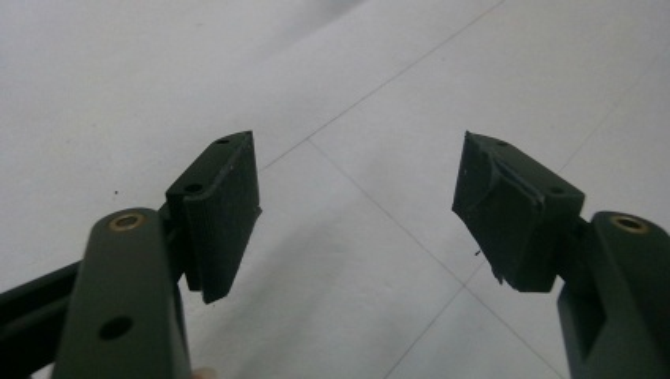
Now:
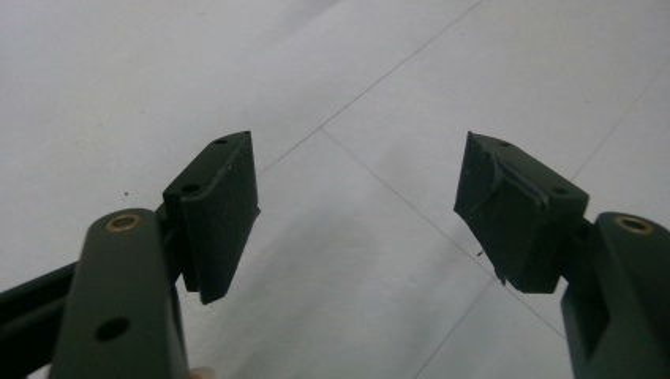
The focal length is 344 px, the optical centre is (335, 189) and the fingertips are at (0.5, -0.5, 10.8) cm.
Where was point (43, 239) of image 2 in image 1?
[29, 233]
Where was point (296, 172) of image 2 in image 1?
[282, 180]
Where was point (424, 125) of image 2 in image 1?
[405, 141]
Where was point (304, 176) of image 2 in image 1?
[290, 183]
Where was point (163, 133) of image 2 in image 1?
[156, 136]
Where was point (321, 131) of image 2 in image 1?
[308, 142]
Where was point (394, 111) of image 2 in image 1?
[377, 126]
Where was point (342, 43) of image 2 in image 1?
[332, 61]
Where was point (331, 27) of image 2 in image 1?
[322, 45]
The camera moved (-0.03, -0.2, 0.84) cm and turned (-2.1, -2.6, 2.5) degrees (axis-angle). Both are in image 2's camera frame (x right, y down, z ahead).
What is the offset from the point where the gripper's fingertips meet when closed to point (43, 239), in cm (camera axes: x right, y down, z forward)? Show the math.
Match in image 1: (29, 233)
Lens distortion: small
Without the rotation = (29, 233) rotated by (2.1, 2.6, -2.5) degrees = (59, 231)
Shift in x = 59 - 43 = 16 px
Pixels from centre = 59 - 335 = -276 px
Depth = (focal length · move right - pixels from centre · move ahead) / shift = (344 · (-0.03) - (-276) · 0.84) / 16 = (-10.32 - (-231.84)) / 16 = 221.52 / 16 = 13.8 cm
Right of the camera = (x - centre x) · depth / focal length = (43 - 335) · 13.8 / 344 = -11.7 cm
Down from the camera = (y - centre y) · depth / focal length = (239 - 189) · 13.8 / 344 = 2.0 cm
Offset = (right, down, depth) - fingertips = (-11.7, 2.0, 13.8) - (0.5, -0.5, 10.8) = (-12.2, 2.5, 3.0) cm
Would the fingertips close on that exact spot? no
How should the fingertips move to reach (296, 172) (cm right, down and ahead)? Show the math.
Match in image 1: (282, 180)
Lens distortion: small
Without the rotation = (282, 180) rotated by (2.1, 2.6, -2.5) degrees = (297, 169)
Shift in y = 169 - 172 = -3 px, too small to triangulate
Estimated depth ≈ 14.5 cm
Right of the camera = (x - centre x) · depth / focal length = (296 - 335) · 14.5 / 344 = -1.6 cm
Down from the camera = (y - centre y) · depth / focal length = (172 - 189) · 14.5 / 344 = -0.7 cm
Offset = (right, down, depth) - fingertips = (-1.6, -0.7, 14.5) - (0.5, -0.5, 10.8) = (-2.1, -0.2, 3.7) cm
Would the fingertips close on that exact spot? no
